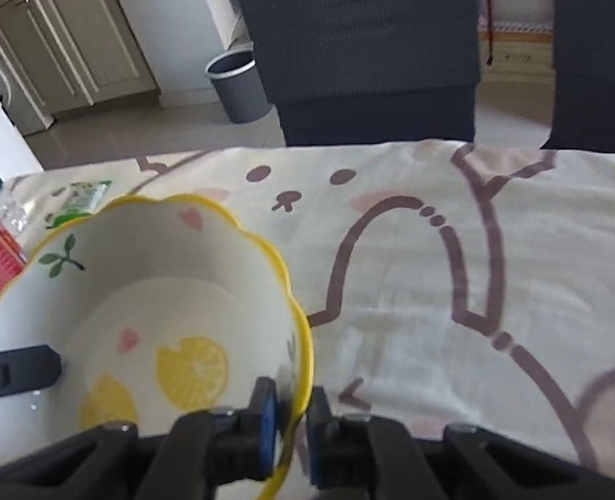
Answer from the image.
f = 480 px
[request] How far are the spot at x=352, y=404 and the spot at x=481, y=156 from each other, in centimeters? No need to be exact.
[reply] 26 centimeters
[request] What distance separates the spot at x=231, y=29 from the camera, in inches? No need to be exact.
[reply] 81 inches
